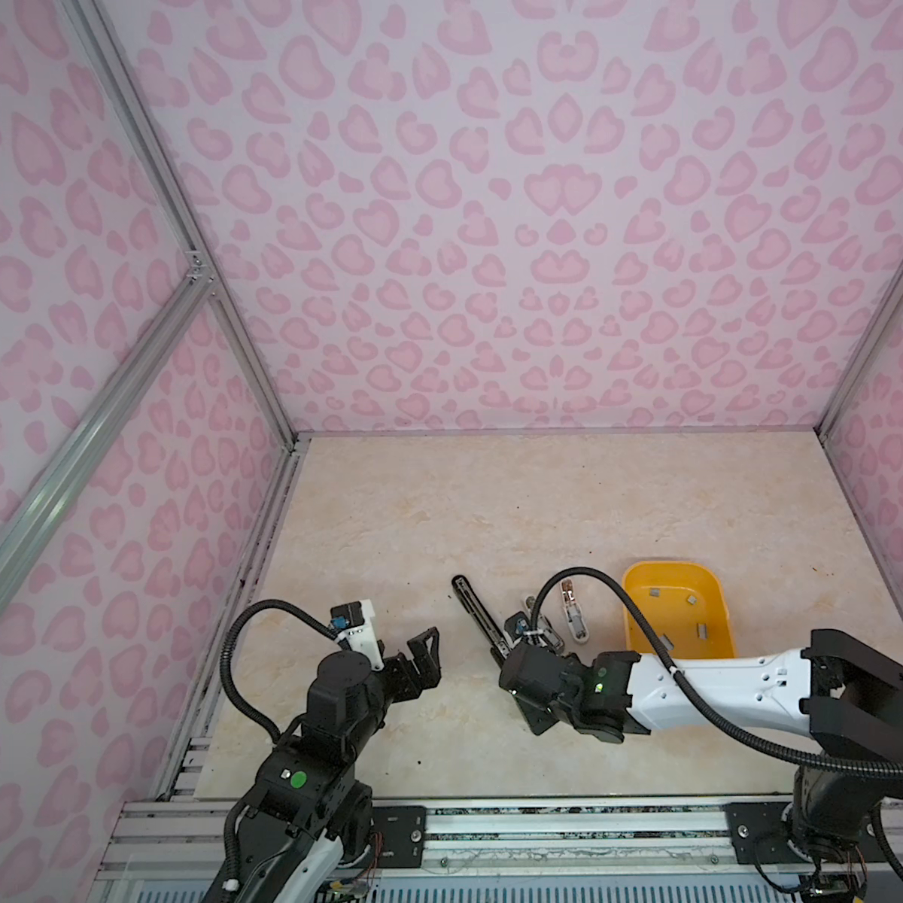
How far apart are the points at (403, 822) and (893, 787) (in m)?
0.59
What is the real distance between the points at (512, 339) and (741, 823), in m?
0.87
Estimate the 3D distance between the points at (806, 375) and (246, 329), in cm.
111.0
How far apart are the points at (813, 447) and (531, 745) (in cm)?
86.1
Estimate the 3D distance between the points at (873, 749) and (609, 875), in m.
0.45
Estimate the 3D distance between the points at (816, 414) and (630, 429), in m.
0.41
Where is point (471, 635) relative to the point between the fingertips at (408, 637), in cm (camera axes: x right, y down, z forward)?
7.8, 3.1, 12.3
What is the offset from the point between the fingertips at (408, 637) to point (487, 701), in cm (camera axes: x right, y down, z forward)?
11.0, 11.4, 5.5
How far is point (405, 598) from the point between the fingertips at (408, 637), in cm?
17.7
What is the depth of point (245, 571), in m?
1.07
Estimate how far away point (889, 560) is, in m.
1.08
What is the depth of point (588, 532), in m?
1.07
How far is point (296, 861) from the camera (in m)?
0.55
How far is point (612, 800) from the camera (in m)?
0.78
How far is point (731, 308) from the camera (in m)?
1.04
